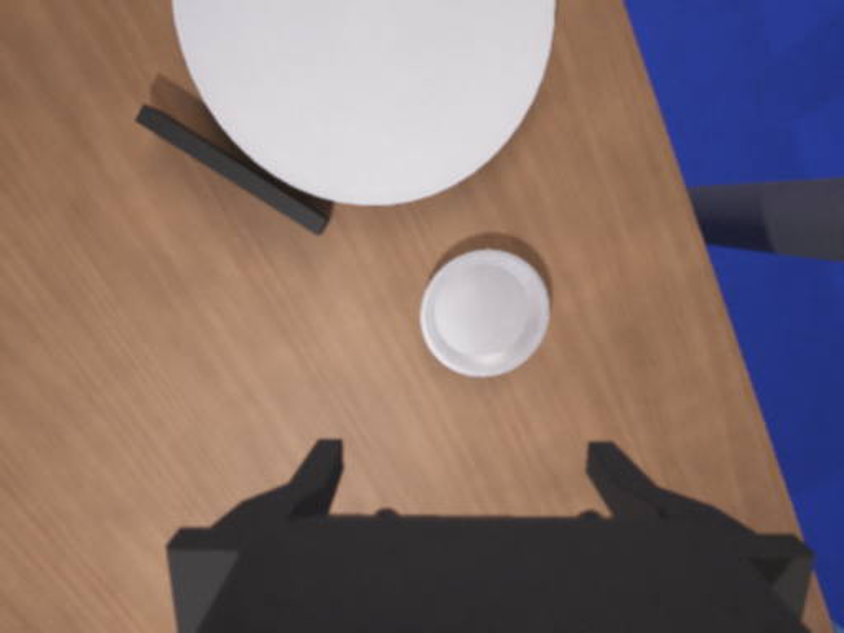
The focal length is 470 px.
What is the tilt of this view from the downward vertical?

14°

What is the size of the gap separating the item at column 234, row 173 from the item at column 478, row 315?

7.8 cm

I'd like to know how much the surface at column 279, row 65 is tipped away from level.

0°

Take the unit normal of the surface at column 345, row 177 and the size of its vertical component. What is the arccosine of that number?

21°

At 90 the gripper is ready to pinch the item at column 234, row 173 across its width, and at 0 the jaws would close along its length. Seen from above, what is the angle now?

33°

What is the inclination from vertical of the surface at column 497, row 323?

90°

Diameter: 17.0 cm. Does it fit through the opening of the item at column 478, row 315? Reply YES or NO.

NO

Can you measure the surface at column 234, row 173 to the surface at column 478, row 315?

18.4 cm

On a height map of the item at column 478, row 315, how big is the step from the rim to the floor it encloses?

1.1 cm

